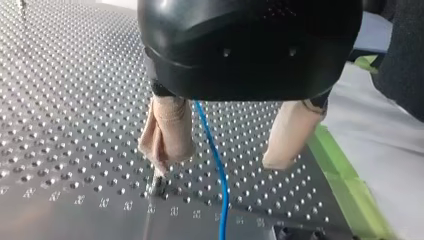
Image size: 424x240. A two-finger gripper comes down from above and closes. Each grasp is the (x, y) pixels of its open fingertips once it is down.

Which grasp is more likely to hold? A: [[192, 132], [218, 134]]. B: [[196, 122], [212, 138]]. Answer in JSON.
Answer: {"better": "A", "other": "finger_hits_object"}

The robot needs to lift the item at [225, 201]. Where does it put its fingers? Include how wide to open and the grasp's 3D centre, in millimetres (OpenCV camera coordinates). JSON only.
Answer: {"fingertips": [[192, 144], [222, 137]], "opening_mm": 46, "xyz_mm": [-9, 14, 366]}

